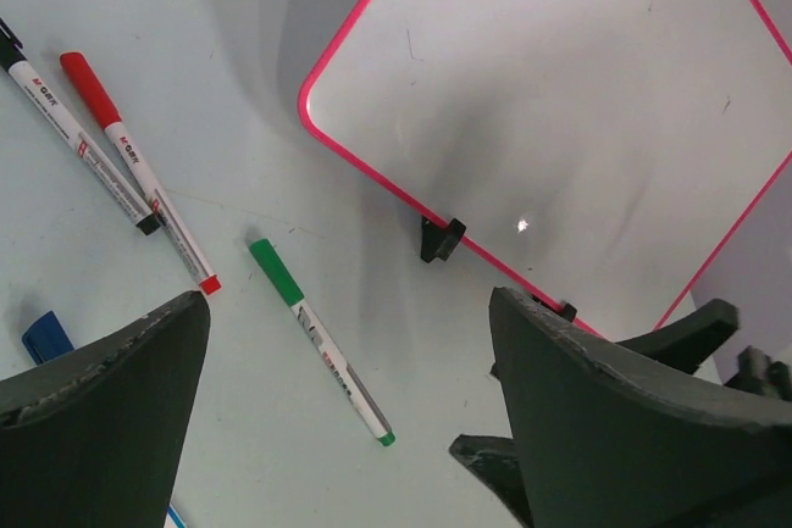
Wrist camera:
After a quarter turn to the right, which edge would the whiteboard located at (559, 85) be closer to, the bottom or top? Bottom.
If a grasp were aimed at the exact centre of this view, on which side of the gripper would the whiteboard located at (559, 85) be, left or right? Right.
